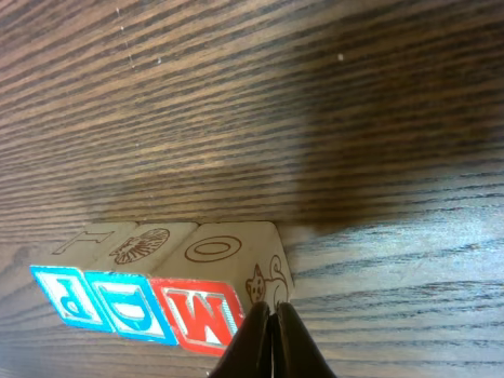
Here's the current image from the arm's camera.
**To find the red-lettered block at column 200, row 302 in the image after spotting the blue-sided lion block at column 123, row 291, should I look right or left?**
right

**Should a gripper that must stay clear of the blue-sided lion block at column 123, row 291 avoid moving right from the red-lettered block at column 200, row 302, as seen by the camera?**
no

